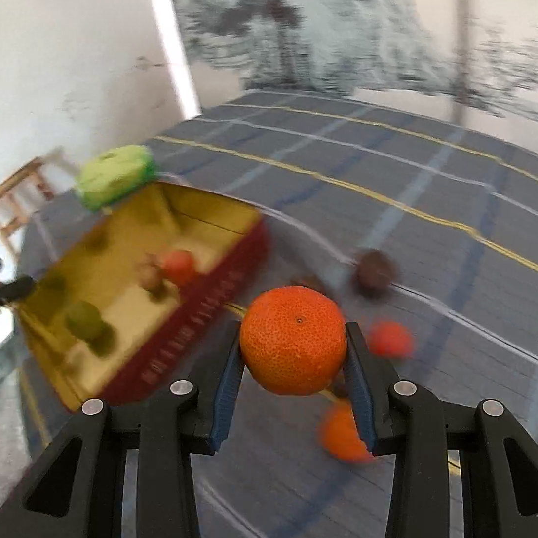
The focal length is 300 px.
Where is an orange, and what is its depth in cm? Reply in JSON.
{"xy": [294, 347], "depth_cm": 9.6}
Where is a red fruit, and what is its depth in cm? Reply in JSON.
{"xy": [179, 267], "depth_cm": 26.7}
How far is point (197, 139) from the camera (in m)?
0.561
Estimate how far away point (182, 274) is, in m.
0.269
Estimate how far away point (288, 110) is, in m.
0.624
